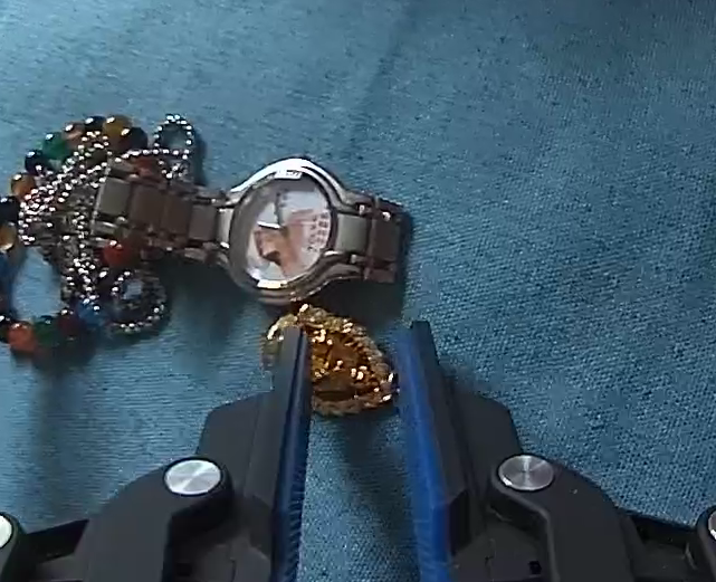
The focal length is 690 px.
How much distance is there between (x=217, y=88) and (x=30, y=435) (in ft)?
0.33

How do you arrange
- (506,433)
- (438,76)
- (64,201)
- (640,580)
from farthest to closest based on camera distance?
(64,201) > (438,76) > (506,433) > (640,580)

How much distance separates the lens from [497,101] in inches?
5.34

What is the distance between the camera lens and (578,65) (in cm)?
13.2

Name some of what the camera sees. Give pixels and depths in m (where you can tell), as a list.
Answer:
- silver ball chain (66,208)
- multicoloured bead bracelet (39,331)
- silver wristwatch (295,235): 0.139 m
- gold pendant (341,358): 0.131 m

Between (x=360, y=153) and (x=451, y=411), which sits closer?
(x=451, y=411)

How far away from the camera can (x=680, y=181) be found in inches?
4.70

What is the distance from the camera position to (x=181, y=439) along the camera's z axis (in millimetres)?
142

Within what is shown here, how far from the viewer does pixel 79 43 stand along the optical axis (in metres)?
0.18

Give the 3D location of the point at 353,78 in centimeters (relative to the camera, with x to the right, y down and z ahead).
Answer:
(-0.1, -4.8, 14.9)

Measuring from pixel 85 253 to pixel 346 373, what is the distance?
74mm

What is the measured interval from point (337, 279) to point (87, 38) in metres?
0.12

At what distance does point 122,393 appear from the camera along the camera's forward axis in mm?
150

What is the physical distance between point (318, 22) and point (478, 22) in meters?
0.04

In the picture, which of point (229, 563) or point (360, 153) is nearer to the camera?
point (229, 563)

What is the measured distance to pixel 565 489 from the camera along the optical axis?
0.264 feet

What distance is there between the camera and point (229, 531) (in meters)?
0.08

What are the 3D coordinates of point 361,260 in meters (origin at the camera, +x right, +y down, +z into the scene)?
(0.001, -0.006, 0.133)
